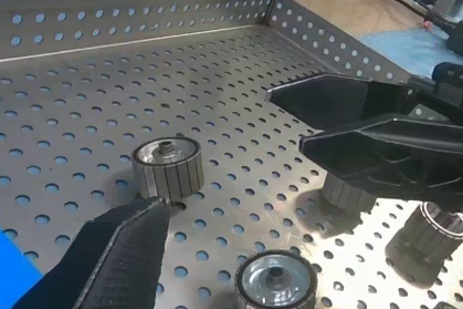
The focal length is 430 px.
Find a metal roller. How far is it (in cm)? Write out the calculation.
Position in the image: (276, 280)
Edges: (237, 296), (315, 296)
Apparent span = 315 − 237 = 78 px
Actual span ≈ 3.2 cm
Depth = focal length × actual span ÷ apparent span = 430 × 3.2 ÷ 78 = 17.6 cm
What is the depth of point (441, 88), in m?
0.186
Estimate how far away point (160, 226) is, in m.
0.094
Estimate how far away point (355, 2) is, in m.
0.731
